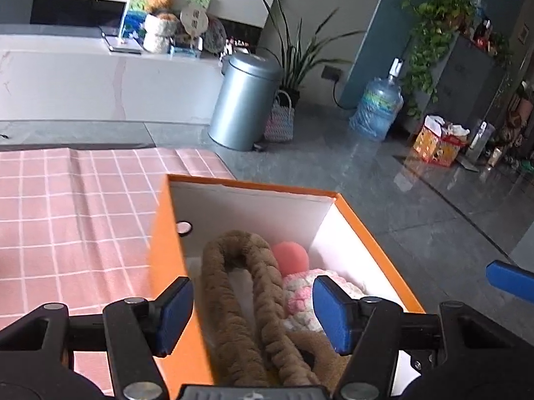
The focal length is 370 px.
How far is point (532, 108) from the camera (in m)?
3.830
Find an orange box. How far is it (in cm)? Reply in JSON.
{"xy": [433, 149], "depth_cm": 244.5}
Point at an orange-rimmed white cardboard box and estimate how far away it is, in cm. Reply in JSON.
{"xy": [318, 220], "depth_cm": 45.6}
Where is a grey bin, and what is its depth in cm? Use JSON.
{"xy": [252, 79], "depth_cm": 146.6}
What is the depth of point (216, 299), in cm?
31.2
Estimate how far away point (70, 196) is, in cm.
44.4
